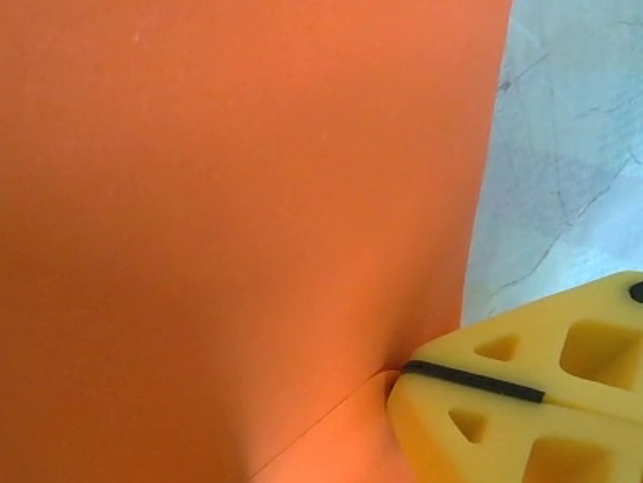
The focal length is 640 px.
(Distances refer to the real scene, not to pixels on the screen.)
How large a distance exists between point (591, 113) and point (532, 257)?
0.106ft

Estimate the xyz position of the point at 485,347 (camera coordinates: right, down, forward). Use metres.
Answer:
(0.026, 0.017, 0.105)

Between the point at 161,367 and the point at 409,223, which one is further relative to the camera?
the point at 409,223

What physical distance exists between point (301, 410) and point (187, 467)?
2.2cm

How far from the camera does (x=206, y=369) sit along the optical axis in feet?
0.244

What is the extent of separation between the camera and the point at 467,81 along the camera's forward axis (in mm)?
100

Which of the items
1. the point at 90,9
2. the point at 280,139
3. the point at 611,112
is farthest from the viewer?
the point at 611,112

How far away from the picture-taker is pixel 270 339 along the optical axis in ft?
0.270

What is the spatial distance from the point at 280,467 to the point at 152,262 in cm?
4.4

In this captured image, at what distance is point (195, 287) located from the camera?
69 millimetres

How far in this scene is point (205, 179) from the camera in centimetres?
6.6

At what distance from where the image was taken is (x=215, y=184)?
0.067m

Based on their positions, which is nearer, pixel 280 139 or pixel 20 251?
pixel 20 251

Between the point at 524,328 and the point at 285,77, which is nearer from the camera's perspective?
the point at 285,77

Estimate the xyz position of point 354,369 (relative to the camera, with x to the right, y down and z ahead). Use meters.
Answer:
(0.005, 0.020, 0.101)

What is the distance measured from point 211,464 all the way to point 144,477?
0.037ft

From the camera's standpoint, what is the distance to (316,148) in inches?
3.08

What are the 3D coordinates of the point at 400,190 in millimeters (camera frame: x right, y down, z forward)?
(11, -7, 95)

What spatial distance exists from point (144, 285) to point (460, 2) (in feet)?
0.193

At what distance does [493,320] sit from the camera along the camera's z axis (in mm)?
108

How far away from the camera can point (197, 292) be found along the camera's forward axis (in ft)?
0.229

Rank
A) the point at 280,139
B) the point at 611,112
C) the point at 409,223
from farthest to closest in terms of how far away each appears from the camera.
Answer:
the point at 611,112 → the point at 409,223 → the point at 280,139

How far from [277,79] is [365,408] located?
0.197 ft
